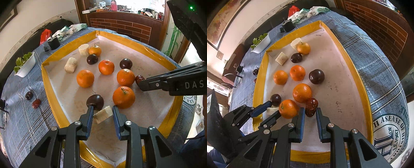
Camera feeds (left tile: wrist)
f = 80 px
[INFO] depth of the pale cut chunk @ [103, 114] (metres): 0.107
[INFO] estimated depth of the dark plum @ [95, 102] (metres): 0.126
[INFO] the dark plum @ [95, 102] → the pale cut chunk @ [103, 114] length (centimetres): 2.8
